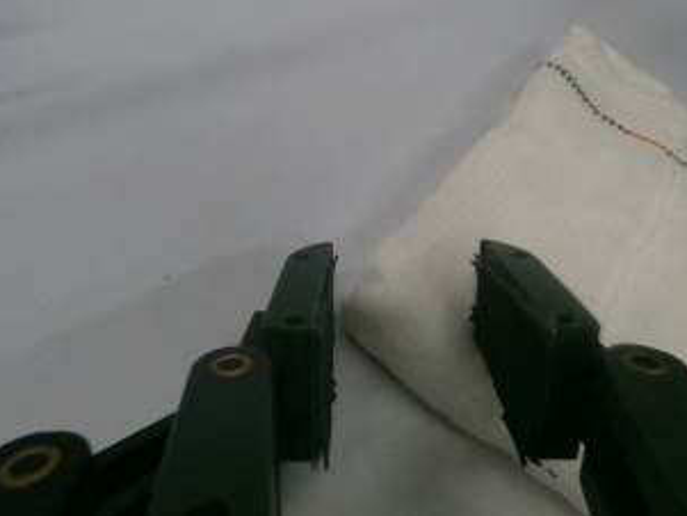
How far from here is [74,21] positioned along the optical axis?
138 millimetres

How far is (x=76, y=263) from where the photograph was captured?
10.8cm

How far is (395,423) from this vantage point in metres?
0.107

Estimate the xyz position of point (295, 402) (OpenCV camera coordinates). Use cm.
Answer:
(-0.7, 2.1, 7.1)

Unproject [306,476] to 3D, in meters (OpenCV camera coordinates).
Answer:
(-0.007, 0.043, 0.099)

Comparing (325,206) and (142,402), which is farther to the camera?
(325,206)

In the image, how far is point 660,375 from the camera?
0.061m

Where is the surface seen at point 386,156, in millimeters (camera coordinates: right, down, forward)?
(12, -29, 141)

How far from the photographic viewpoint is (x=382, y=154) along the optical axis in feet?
0.461

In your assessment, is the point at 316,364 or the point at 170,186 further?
the point at 170,186

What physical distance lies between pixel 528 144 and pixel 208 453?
4.53 inches

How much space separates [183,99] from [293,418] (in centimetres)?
9.8

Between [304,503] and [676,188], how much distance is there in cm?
12.9

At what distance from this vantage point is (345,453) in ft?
0.335

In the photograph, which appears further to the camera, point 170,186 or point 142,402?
point 170,186

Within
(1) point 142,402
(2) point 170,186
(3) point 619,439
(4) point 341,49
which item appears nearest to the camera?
(3) point 619,439

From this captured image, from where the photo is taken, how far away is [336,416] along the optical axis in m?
0.105

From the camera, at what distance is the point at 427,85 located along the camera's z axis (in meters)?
0.158

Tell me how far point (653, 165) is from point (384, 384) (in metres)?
0.102

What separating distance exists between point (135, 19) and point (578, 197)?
0.438 ft

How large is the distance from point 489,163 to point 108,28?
0.112 meters

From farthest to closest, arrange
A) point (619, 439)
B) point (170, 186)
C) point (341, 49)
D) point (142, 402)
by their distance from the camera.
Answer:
point (341, 49)
point (170, 186)
point (142, 402)
point (619, 439)

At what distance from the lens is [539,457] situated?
71 millimetres
